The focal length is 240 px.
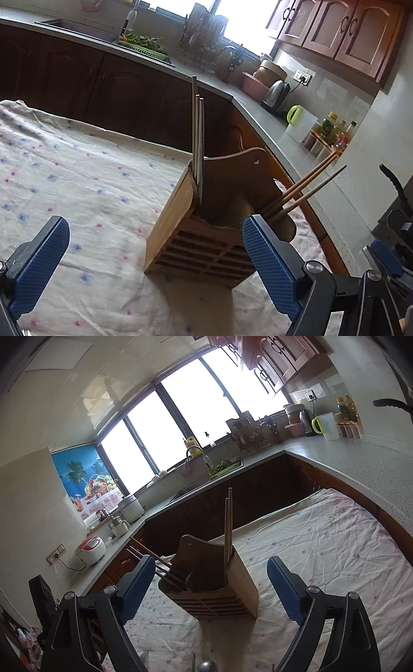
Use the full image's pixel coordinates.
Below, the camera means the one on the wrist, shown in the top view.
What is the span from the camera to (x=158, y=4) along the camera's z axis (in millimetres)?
1470

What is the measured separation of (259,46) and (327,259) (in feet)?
6.029

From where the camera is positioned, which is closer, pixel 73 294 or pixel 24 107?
pixel 73 294

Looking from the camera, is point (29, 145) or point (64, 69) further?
point (64, 69)

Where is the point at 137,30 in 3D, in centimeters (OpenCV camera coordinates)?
(-43.4, -93.2, 139.0)

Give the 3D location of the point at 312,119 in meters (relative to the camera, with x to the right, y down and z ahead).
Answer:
(0.555, -0.233, 1.139)

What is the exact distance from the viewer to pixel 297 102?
5.234 ft

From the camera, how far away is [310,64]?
1543 mm

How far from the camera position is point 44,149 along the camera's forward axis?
1.114ft

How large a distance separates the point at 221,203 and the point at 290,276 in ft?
0.736

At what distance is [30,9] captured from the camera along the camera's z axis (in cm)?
107.8

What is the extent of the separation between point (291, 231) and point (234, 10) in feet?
6.365

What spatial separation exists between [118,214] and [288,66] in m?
1.871

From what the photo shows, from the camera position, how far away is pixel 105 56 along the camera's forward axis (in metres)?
1.006

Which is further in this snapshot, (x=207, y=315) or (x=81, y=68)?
(x=81, y=68)

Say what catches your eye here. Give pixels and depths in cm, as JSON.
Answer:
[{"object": "sink", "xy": [87, 28], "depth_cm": 124.8}, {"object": "cloth", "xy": [29, 168], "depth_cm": 29.1}, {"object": "dish rack", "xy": [204, 39], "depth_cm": 141.3}, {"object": "wooden utensil holder", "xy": [197, 228], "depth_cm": 24.0}, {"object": "kettle", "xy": [276, 93], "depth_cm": 142.7}]

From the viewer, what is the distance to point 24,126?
0.344 metres

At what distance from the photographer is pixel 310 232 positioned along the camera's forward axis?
1.926ft
